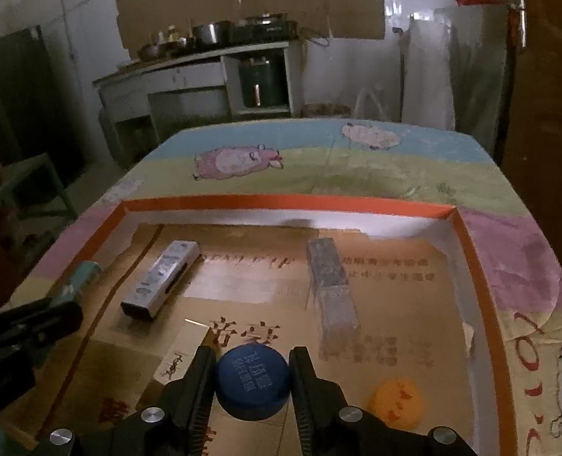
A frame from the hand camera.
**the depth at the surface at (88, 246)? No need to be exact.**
Around 23 centimetres

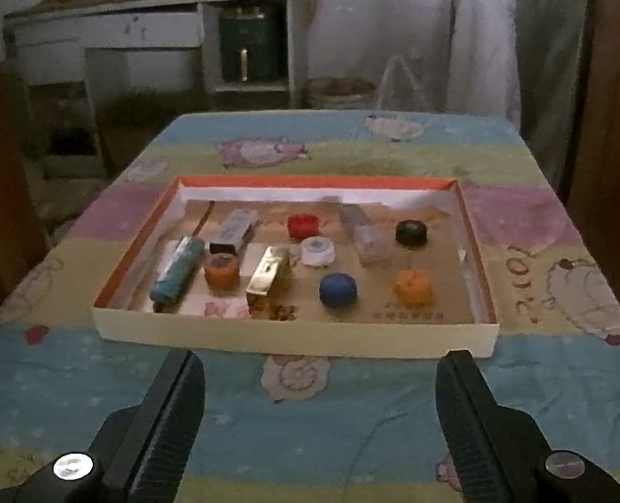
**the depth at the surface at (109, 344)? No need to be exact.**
Around 39 centimetres

